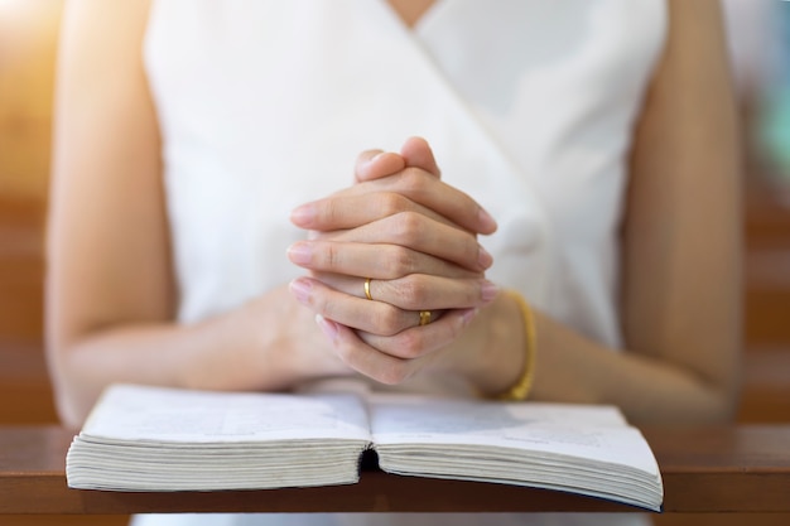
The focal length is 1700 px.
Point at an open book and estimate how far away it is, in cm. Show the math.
Location: (343, 435)
Opposite edges: (76, 440), (651, 455)
Size in pixels = sqrt((651 - 76)^2 + (455 - 440)^2) = 575 px
Real size: about 25.9 cm
Depth = focal length * real size / size in pixels = 1700 * 25.9 / 575 = 76.6 cm
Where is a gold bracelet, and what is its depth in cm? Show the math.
Location: (528, 352)
Opposite edges: (520, 399), (523, 297)
Size in pixels = sqrt((523 - 520)^2 + (399 - 297)^2) = 102 px
Real size: about 5.6 cm
Depth = focal length * real size / size in pixels = 1700 * 5.6 / 102 = 93.3 cm
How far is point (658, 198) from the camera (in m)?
1.041
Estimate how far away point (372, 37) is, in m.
1.020
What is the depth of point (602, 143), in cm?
103.6
